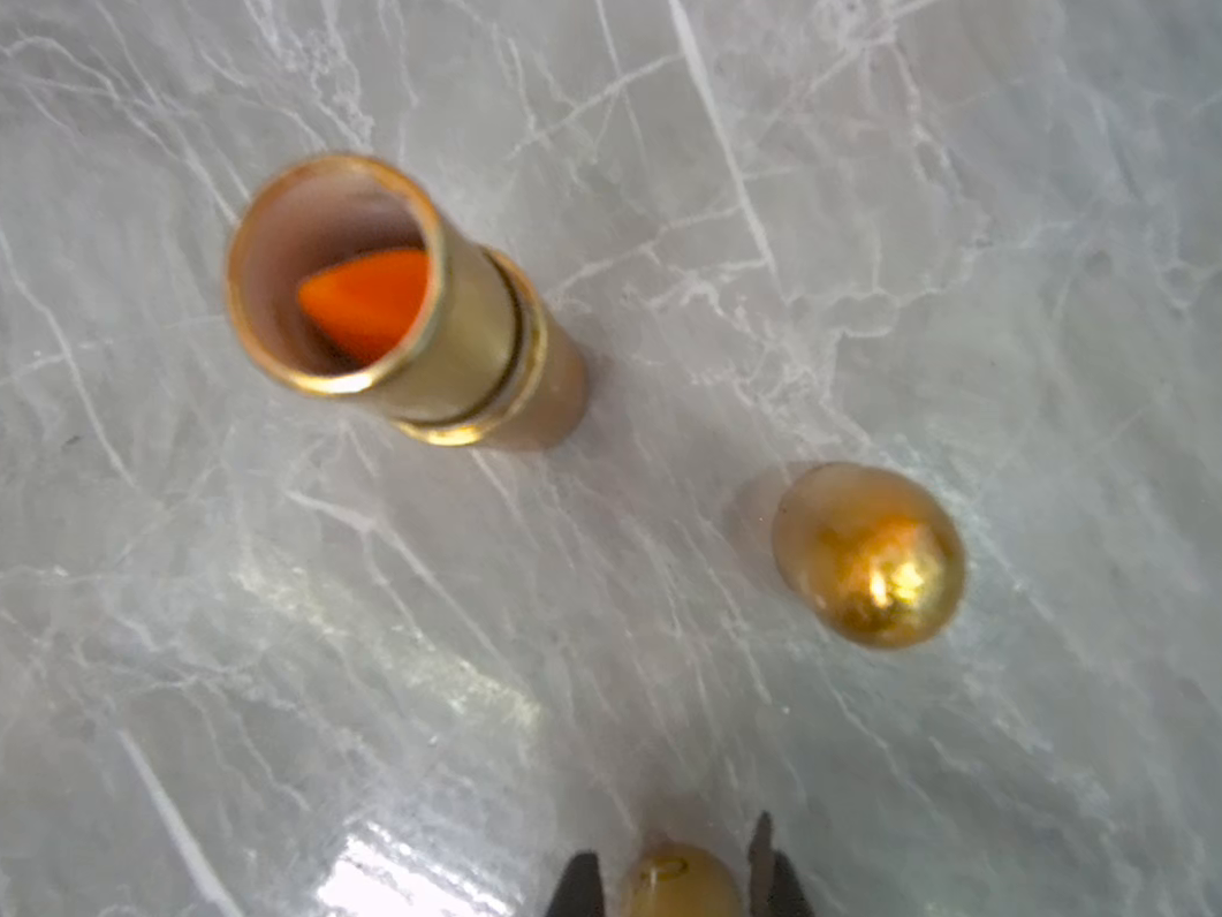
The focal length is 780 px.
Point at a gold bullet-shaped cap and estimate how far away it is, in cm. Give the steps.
Pixel: (868, 552)
Edge pixels: (813, 610), (929, 494)
Size in the image = √((929 - 813)² + (610 - 494)²) = 164 px
True size ≈ 1.7 cm
Depth = focal length × true size / size in the image = 780 × 1.7 / 164 = 8.1 cm
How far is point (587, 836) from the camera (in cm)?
11.0
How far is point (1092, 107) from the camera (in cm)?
11.1
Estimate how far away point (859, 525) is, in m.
0.076
